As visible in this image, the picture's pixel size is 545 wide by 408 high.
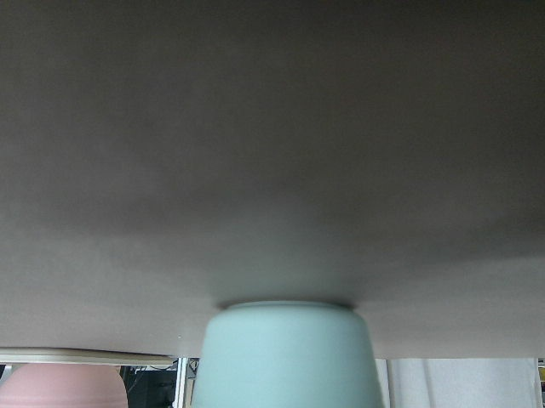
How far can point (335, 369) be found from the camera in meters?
0.113

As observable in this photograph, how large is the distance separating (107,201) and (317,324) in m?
0.083

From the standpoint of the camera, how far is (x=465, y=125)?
0.038 m

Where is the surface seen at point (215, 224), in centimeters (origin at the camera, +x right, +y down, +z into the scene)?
(-0.9, 0.3, 6.1)

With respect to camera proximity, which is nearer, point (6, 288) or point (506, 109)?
point (506, 109)

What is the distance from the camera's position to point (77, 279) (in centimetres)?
9.9

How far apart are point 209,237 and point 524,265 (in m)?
0.067

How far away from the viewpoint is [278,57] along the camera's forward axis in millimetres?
33

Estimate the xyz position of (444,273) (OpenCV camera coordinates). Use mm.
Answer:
(39, 15, 91)

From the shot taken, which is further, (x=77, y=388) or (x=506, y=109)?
(x=77, y=388)

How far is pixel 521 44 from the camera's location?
0.032 m

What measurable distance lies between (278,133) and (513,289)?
10.1 cm

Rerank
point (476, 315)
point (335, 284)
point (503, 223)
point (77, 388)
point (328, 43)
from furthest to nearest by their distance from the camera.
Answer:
point (77, 388), point (476, 315), point (335, 284), point (503, 223), point (328, 43)

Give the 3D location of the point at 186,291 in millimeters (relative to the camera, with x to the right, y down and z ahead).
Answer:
(-25, 25, 116)

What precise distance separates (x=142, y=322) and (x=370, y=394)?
0.124 metres

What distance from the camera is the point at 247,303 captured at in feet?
0.435

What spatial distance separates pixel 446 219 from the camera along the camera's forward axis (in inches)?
2.32

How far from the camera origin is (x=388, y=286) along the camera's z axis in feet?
0.348

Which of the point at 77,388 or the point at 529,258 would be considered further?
the point at 77,388

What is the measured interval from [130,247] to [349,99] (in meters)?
0.052

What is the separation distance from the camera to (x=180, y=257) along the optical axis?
3.11 inches

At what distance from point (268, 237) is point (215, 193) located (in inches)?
0.75

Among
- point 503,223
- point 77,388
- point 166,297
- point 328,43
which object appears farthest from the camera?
point 77,388
